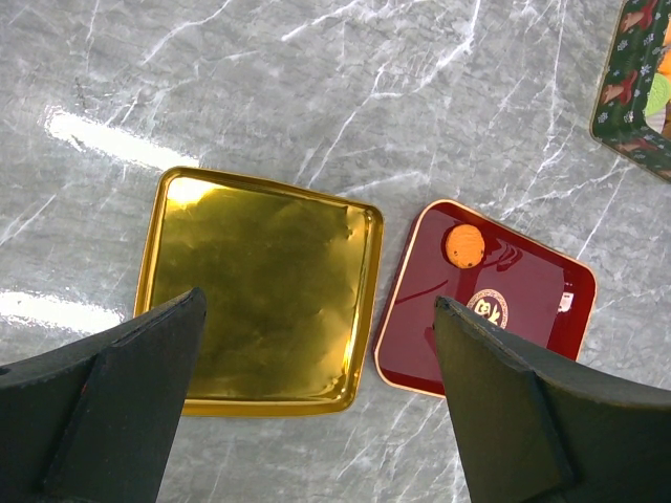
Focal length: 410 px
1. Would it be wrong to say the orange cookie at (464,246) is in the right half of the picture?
no
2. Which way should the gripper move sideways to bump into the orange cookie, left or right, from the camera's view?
right
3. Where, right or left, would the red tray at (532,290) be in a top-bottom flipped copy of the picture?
right
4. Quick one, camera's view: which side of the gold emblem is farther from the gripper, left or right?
right
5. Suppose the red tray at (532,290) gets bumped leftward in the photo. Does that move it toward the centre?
yes
